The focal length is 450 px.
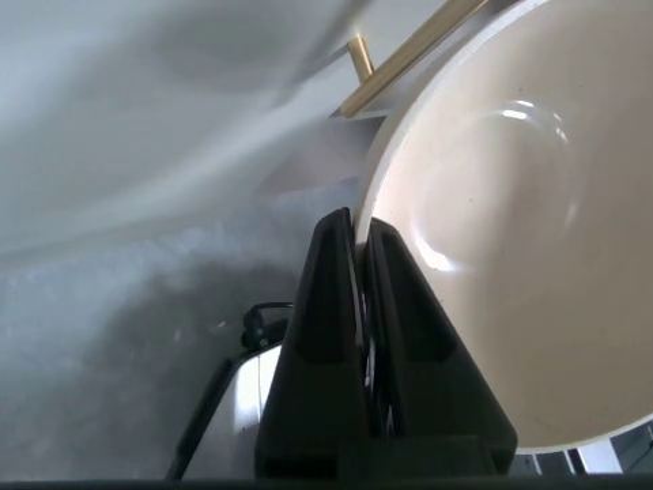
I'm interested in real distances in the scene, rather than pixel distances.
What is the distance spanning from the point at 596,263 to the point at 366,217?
120mm

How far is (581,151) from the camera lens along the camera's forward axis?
0.561 ft

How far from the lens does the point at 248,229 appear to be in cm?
77.6

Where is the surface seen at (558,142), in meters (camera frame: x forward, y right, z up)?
(0.169, 0.088, 0.039)

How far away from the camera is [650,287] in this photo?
174mm

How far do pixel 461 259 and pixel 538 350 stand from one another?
4.9 centimetres

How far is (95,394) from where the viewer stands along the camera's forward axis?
0.635 meters

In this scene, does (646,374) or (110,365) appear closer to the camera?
(646,374)

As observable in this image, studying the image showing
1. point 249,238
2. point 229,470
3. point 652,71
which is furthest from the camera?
point 249,238

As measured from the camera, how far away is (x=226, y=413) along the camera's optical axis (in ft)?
1.654

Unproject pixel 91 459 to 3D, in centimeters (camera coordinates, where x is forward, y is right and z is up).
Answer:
(62.4, -34.1, -31.1)

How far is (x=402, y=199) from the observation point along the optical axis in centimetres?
15.5

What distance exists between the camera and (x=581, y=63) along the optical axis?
147 mm

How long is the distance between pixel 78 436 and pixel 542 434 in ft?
2.187

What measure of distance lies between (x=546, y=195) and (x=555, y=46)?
5.9 cm

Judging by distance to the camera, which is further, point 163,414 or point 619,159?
point 163,414

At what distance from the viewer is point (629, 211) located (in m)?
0.174

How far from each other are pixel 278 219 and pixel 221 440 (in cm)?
40.9

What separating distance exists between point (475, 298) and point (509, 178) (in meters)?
0.050

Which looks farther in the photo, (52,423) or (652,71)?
(52,423)

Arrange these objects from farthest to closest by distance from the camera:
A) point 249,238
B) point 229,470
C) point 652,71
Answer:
point 249,238
point 229,470
point 652,71

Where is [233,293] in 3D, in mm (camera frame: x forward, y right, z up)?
(753, -162, -84)

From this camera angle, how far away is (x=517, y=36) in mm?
133
